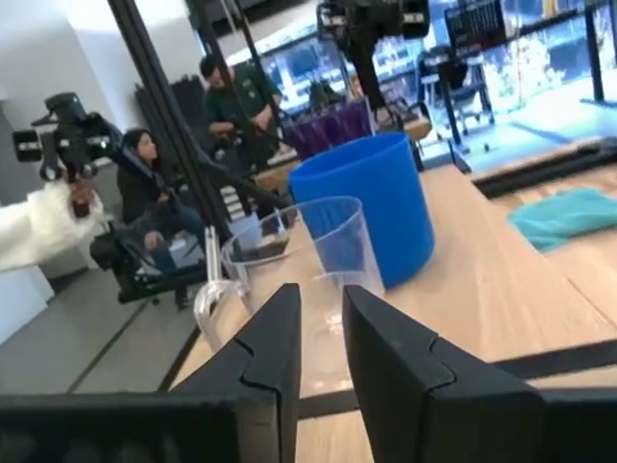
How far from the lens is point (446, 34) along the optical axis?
12.953ft

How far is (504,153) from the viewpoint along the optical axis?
12.259ft

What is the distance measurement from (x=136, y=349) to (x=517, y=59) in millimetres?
4382

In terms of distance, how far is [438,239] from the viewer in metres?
0.333

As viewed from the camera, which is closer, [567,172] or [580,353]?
[580,353]

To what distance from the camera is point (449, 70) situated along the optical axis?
13.454ft

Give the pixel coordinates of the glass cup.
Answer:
[330, 263]

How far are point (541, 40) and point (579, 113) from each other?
84.0 cm

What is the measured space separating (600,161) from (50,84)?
449.9 cm

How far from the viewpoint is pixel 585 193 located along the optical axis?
0.629 meters

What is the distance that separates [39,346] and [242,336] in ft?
13.236

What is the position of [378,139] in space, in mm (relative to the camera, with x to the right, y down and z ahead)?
(52, -68, 314)

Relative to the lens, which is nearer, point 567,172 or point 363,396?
point 363,396

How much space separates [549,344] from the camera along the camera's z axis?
19.5cm

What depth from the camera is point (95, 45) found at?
393.9 centimetres

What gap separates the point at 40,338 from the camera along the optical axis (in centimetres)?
346.6

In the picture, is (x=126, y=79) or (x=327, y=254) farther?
(x=126, y=79)

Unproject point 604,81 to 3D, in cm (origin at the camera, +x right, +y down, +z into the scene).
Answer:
(297.7, -150.5, 427.7)
